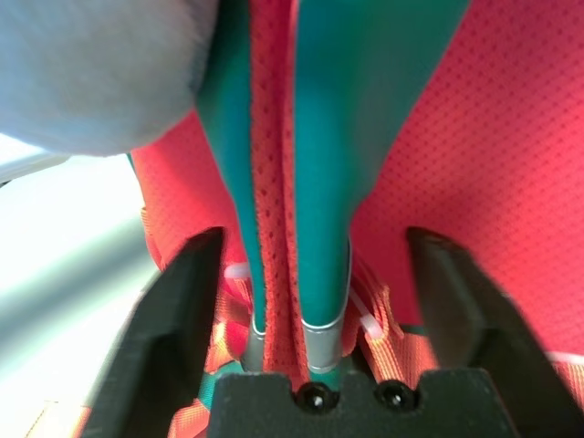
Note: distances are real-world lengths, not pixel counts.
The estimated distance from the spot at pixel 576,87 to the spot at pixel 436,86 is 4 cm.
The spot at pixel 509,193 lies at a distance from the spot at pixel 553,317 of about 5 cm.
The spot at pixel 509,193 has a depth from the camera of 11 cm.
